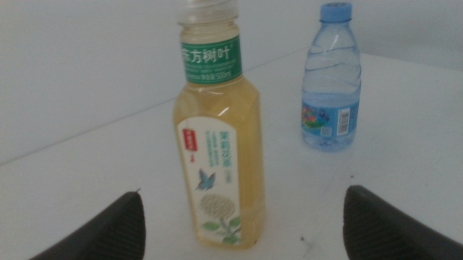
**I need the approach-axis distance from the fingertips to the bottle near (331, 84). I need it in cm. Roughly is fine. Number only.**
22

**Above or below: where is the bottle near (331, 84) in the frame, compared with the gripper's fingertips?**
above

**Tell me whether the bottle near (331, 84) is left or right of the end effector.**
right

